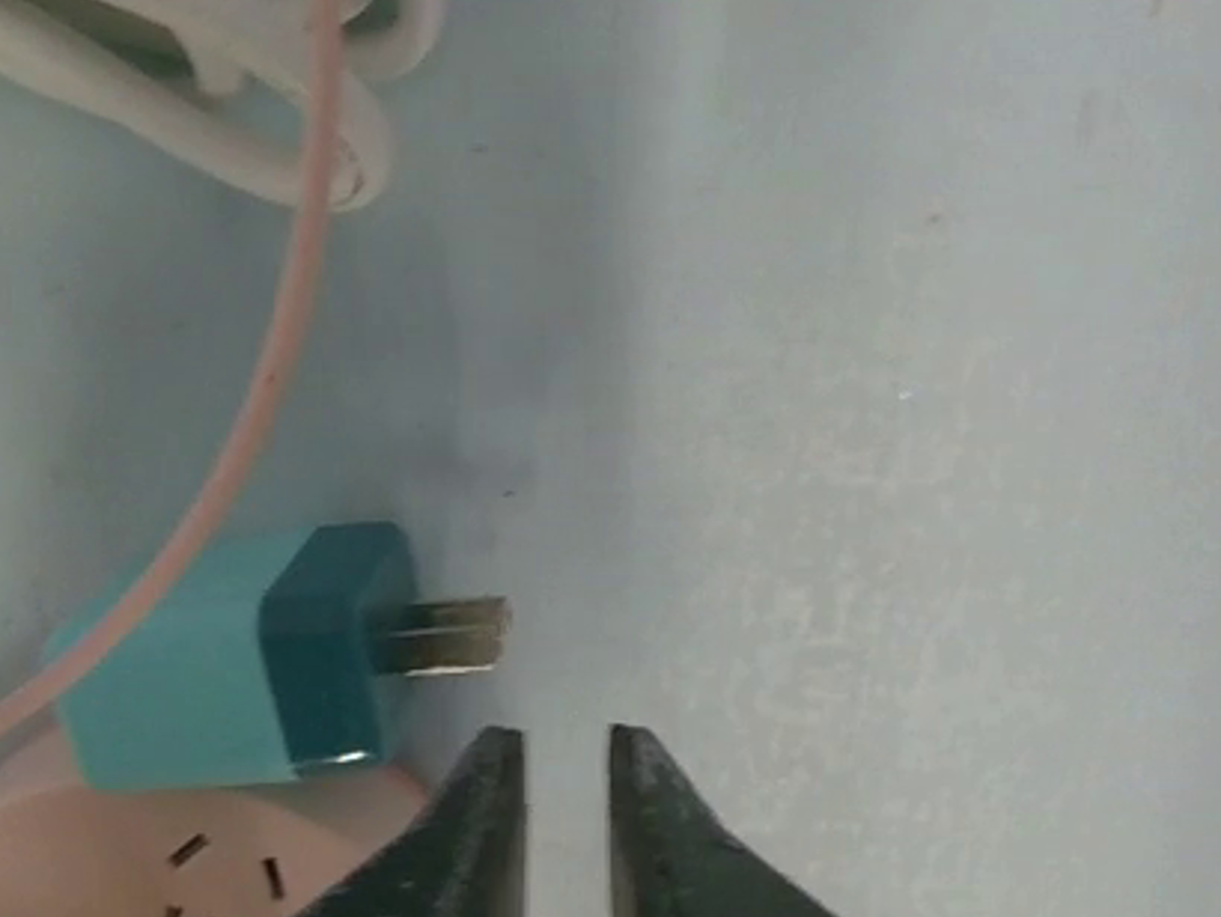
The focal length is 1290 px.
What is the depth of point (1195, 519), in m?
0.202
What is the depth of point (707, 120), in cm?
18.3
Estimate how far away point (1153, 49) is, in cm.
17.8
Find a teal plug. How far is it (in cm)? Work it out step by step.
Pixel: (251, 659)
Edges: (78, 686), (502, 625)
Apparent span = √((502 - 78)² + (686 - 625)²) = 428 px
Real span ≈ 6.0 cm
Distance = focal length × real span / apparent span = 1290 × 6.0 / 428 = 18.1 cm
